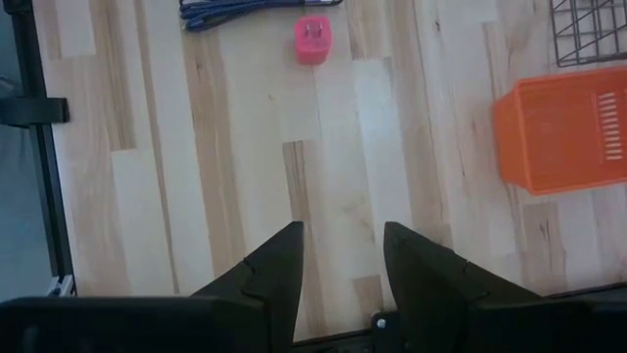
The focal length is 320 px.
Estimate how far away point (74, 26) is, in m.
0.324
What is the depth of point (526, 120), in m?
0.352
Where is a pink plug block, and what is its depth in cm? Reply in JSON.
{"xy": [314, 35], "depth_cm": 30.4}
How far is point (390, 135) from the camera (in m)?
0.351
